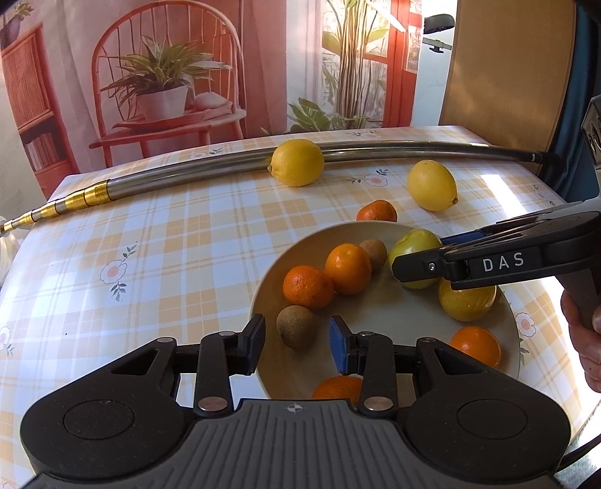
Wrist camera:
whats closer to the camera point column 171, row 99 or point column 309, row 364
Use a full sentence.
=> The nearer to the camera, of point column 171, row 99 and point column 309, row 364, is point column 309, row 364.
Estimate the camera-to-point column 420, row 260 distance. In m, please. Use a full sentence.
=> Point column 420, row 260 sits 0.167 meters from the camera.
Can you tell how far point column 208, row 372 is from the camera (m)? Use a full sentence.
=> Looking through the camera, point column 208, row 372 is about 0.074 meters away.
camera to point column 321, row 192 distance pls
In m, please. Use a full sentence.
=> From the lens, point column 321, row 192 is about 0.323 meters away.
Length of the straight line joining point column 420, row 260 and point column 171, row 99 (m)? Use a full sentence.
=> In the real scene, point column 420, row 260 and point column 171, row 99 are separated by 0.718 meters, point to point.
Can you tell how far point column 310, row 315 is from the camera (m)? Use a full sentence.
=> Measured from the camera, point column 310, row 315 is 0.175 meters away.
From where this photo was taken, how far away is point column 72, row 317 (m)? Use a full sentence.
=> The camera sees point column 72, row 317 at a depth of 0.194 meters.
